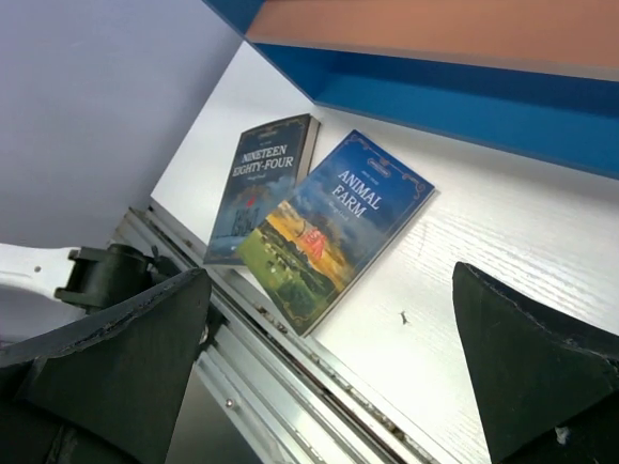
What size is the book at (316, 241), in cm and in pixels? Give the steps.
True span ≈ 20.5 cm
Edge pixels: (269, 295), (393, 156)
Span in the image = √((393 - 269)² + (295 - 156)²) = 186 px
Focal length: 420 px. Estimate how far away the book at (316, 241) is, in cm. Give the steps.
Depth = focal length × true span / span in the image = 420 × 20.5 / 186 = 46.3 cm
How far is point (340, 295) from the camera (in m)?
0.435
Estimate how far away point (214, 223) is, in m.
0.593
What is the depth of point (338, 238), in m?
0.457
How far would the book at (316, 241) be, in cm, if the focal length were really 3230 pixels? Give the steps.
Depth = focal length × true span / span in the image = 3230 × 20.5 / 186 = 356.0 cm
